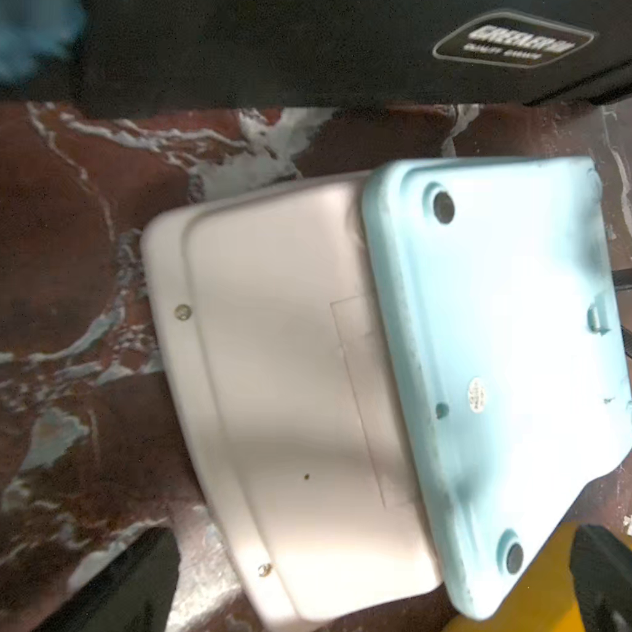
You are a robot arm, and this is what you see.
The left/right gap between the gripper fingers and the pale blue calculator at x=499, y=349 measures 37 mm right.
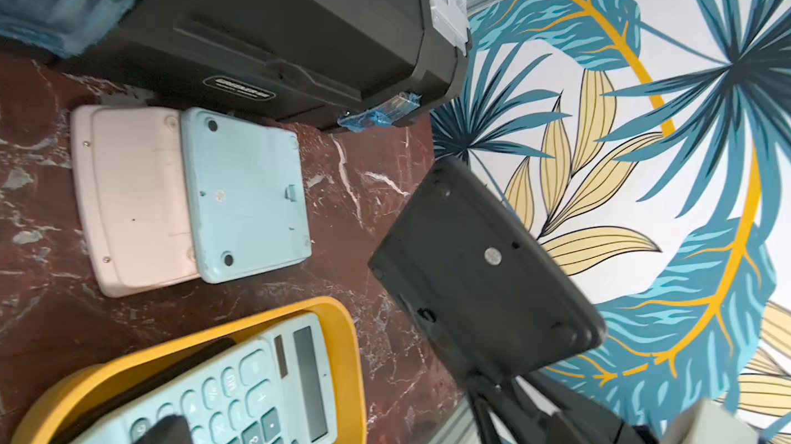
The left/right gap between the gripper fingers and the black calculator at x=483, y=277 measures 65 mm right.
